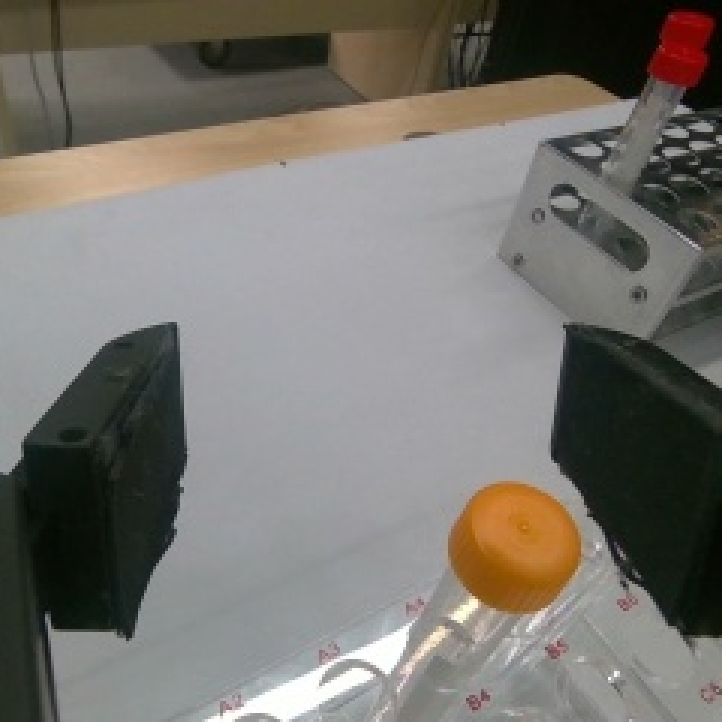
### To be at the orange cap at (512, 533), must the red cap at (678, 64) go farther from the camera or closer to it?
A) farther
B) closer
B

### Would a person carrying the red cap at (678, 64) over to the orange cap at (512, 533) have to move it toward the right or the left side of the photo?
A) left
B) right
A

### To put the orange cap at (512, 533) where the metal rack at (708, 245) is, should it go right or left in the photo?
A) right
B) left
A

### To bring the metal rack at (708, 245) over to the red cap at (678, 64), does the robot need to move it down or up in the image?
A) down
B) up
B

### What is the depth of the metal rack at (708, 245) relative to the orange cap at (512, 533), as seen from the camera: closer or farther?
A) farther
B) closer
A

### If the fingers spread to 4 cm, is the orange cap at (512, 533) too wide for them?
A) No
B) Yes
A

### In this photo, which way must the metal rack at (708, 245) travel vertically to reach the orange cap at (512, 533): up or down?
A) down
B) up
A

